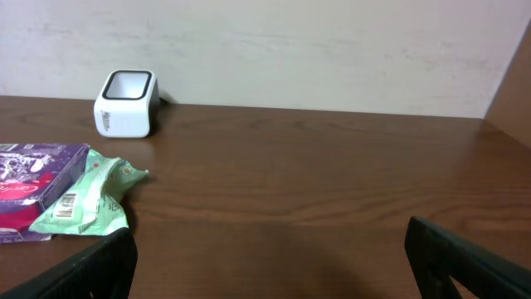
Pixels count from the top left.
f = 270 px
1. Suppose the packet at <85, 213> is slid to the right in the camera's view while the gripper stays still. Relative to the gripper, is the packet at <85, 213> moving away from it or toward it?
toward it
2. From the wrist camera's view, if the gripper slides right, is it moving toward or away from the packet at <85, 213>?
away from
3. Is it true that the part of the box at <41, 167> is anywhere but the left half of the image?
no
